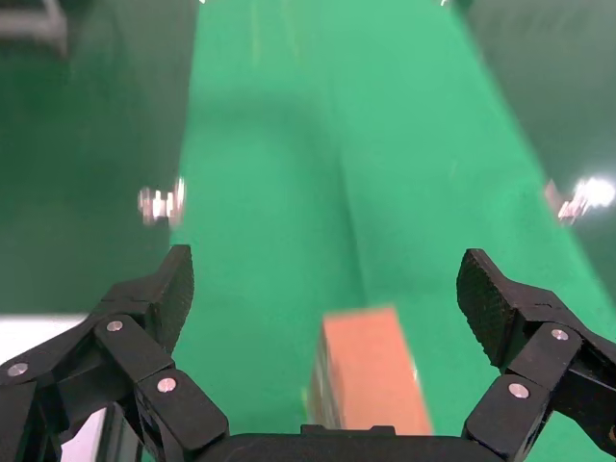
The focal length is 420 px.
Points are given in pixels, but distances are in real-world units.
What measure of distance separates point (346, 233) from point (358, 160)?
0.14 meters

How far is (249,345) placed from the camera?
52.4cm

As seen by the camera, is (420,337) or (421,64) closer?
(420,337)

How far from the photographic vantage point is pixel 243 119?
28.74 inches

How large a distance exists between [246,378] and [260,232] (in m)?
0.20

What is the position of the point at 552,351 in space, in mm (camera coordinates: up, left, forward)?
(-27, -55, 94)

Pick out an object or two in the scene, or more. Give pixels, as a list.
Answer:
- box (372,372)

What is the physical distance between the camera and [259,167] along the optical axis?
2.197 feet

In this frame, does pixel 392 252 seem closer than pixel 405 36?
Yes

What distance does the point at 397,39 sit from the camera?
84.4cm

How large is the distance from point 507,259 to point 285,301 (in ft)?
1.03

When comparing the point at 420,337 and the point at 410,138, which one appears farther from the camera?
the point at 410,138

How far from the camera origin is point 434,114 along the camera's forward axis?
73.3 cm

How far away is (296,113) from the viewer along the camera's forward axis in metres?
0.73

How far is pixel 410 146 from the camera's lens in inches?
27.31

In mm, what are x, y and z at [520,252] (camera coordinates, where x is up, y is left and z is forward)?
(-30, -296, 588)

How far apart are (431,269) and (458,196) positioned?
0.447 ft

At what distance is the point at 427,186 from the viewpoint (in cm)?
65.0
